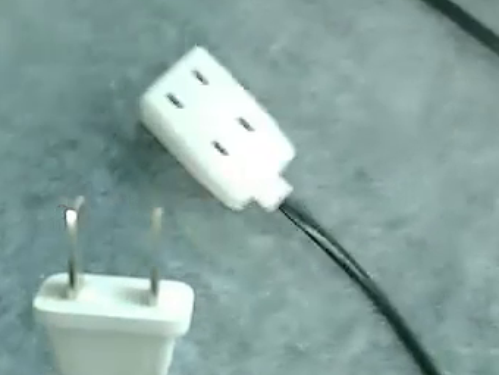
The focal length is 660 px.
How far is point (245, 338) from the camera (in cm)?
22.6
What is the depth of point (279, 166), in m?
0.220
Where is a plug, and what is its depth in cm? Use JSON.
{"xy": [201, 115], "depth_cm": 21.8}
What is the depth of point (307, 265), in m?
0.231
